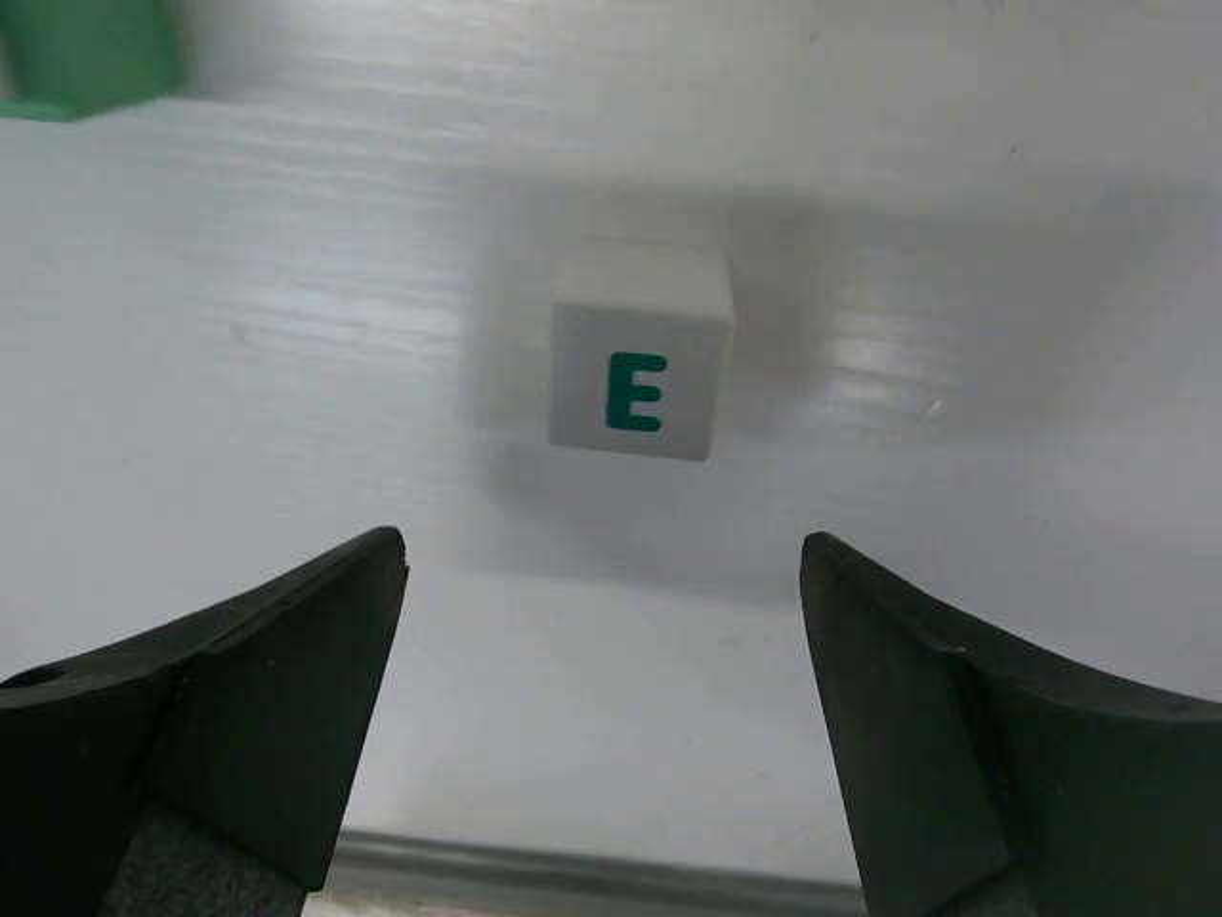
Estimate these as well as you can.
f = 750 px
With y measured upward from the image's bottom edge, which of the small white block at x=642, y=314 or the teal-green cube at x=86, y=58 comes first when sorting by y descending? Answer in JSON.
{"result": "the teal-green cube"}
A hand reaching in from which edge of the photo is less likely to knock the teal-green cube at x=86, y=58, left or right? Answer in JSON.
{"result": "right"}
If the small white block at x=642, y=314 tows the teal-green cube at x=86, y=58 behind it, which way is the pair heading in the image, right or left? Answer in JSON.
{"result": "right"}
